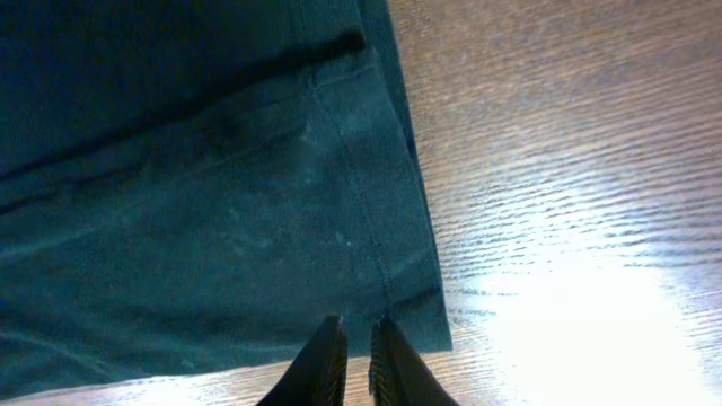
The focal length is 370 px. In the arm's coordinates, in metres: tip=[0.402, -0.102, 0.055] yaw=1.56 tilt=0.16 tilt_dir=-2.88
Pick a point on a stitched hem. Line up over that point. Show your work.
Stitched hem: pixel (378, 203)
Where the gripper would land: (365, 239)
Error right in the image ≈ 0.006 m
Error up in the image ≈ 0.017 m
Image right, in the arm's axes = (cos(yaw), sin(yaw)) = (cos(1.56), sin(1.56)) = (0.011, 1.000)
Image up, in the arm's axes = (-sin(yaw), cos(yaw)) = (-1.000, 0.011)
Move = error right × image right + error up × image up = 0.006 × (0.011, 1.000) + 0.017 × (-1.000, 0.011) = (-0.017, 0.006) m
Target = tip + move = (0.402, -0.102) + (-0.017, 0.006) = (0.385, -0.096) m
Distance to move = √((-0.017)² + 0.006²) = 0.018 m
Already lined up (within 0.02 m)? 0.018 < 0.02, so yes
